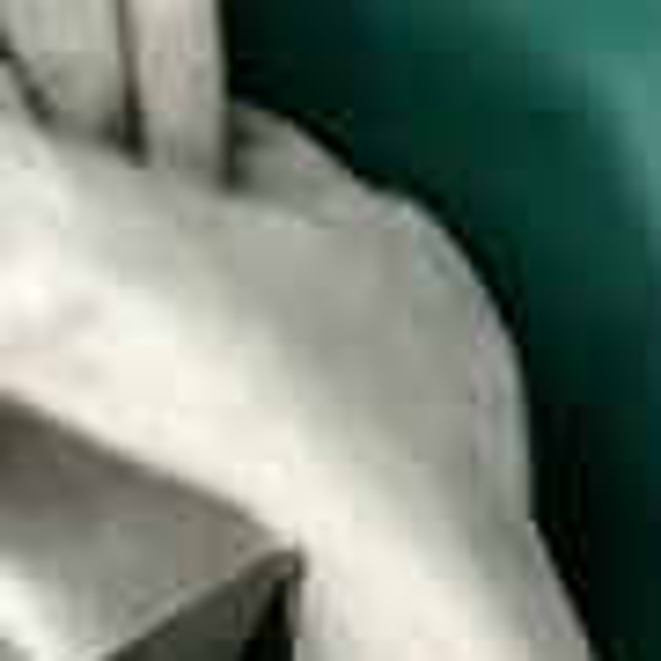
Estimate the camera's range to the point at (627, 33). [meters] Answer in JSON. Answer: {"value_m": 0.206}
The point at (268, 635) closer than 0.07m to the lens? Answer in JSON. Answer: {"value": false}
